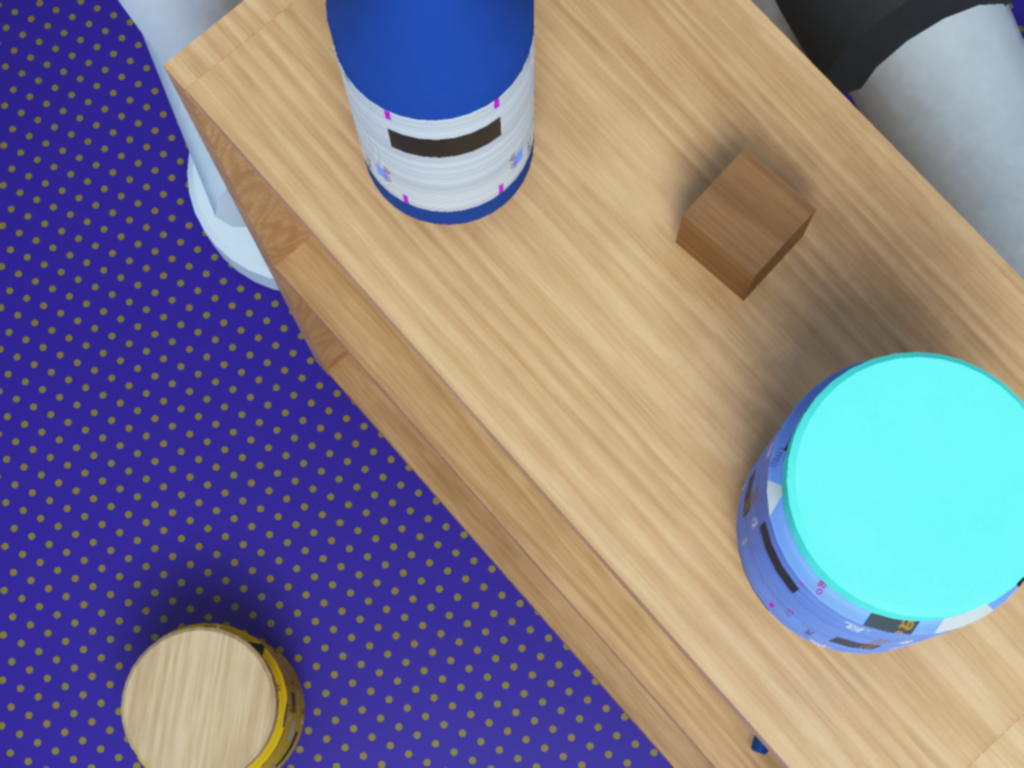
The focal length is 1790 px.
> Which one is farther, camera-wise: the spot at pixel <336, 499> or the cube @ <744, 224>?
spot at pixel <336, 499>
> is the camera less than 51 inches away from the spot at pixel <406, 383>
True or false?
True
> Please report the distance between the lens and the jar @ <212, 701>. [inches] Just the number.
36.9
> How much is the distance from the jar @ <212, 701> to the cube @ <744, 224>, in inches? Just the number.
18.7
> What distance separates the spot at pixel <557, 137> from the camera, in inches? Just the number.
24.6
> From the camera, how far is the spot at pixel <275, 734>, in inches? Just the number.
37.4
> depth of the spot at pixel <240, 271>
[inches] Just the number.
42.7
